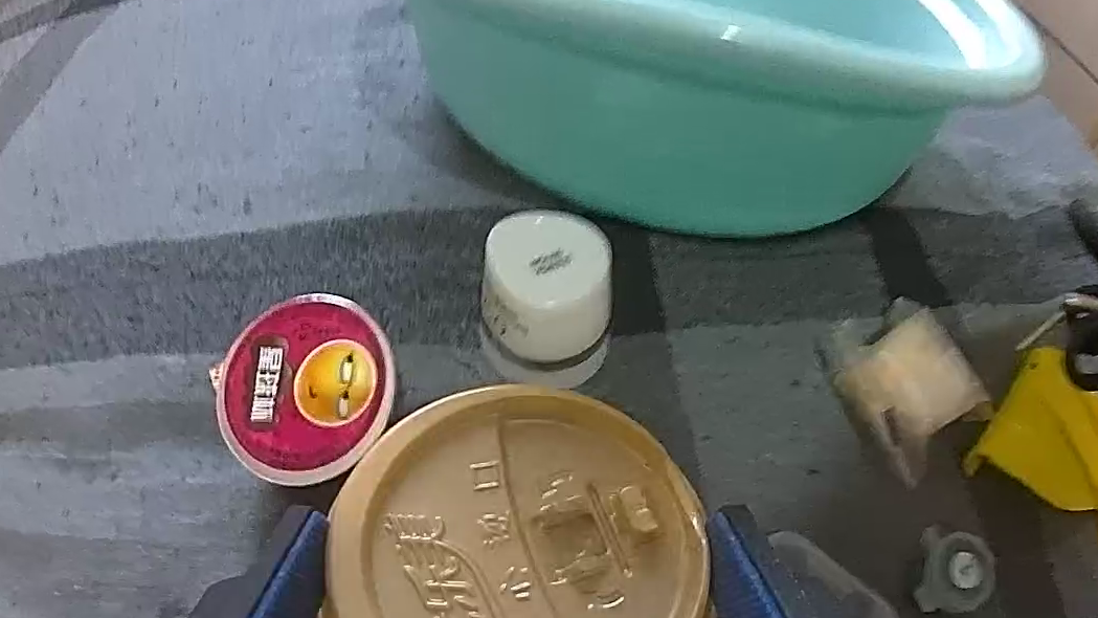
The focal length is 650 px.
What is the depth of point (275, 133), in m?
0.233
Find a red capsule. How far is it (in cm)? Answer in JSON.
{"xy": [305, 388], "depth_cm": 14.5}
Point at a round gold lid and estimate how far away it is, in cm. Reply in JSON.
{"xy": [512, 578], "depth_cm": 11.0}
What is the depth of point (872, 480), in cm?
15.6
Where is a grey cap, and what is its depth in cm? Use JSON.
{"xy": [954, 567], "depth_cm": 12.8}
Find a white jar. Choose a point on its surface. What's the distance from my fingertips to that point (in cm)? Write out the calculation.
Where the fingertips would meet: pixel (511, 515), depth: about 13.1 cm
White jar: pixel (545, 294), depth: about 15.3 cm
Ahead = object depth - fingertip depth = 15.3 - 13.1 = 2.2 cm
Right of the fingertips: about 0.8 cm
Down from the fingertips: about -4.7 cm
Distance = sqrt(ahead^2 + right^2 + down^2) = sqrt(2.2^2 + 0.8^2 + (-4.7)^2) = 5.3 cm
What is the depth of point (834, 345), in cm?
17.5
